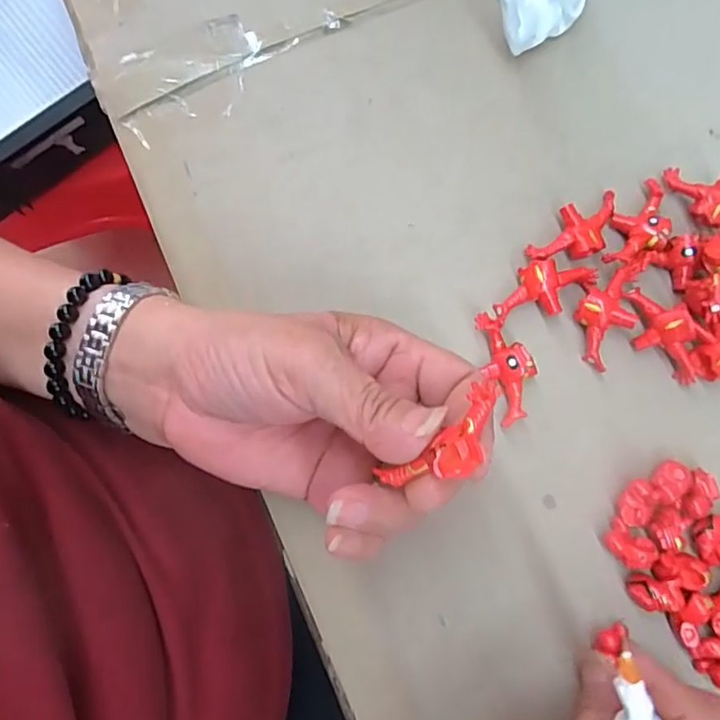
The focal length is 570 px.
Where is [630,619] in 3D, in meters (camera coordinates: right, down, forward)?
(0.114, 0.109, 0.246)

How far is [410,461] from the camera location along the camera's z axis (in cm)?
19.0

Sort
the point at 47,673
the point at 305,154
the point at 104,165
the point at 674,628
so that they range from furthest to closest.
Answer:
the point at 104,165 → the point at 305,154 → the point at 674,628 → the point at 47,673

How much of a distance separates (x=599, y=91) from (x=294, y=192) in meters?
0.162

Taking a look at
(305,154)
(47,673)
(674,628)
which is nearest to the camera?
(47,673)

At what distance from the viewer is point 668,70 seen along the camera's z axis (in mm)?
281

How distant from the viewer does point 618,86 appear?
0.282 m

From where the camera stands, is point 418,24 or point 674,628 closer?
point 674,628

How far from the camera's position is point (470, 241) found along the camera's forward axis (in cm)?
27.3

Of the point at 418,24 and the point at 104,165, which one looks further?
the point at 104,165

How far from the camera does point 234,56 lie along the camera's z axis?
0.288 meters

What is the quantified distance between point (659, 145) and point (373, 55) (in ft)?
0.490

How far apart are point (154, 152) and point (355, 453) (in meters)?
0.186

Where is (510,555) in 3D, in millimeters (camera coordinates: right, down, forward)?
(66, 85, 255)

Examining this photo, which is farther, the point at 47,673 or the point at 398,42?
the point at 398,42

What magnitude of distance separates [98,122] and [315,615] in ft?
1.491

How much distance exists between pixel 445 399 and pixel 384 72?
0.176 metres

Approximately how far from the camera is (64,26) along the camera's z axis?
0.554 metres

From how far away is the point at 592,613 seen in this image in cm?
24.8

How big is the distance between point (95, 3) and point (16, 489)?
254mm

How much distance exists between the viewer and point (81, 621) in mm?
210

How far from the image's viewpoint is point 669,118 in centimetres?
27.9

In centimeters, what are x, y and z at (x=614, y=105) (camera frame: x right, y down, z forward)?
(12.8, -12.8, 28.2)
